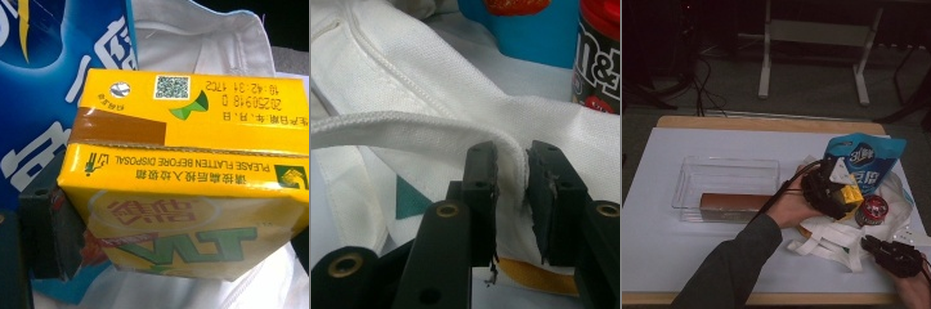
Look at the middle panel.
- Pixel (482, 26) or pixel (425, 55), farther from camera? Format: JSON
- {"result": "pixel (482, 26)"}
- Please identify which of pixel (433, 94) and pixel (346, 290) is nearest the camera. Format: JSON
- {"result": "pixel (346, 290)"}
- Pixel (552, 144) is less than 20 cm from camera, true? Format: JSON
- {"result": true}
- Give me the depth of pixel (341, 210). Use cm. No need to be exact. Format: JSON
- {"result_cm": 14}
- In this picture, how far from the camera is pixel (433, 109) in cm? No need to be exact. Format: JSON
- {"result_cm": 10}
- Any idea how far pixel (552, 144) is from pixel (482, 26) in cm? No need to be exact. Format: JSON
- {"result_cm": 15}
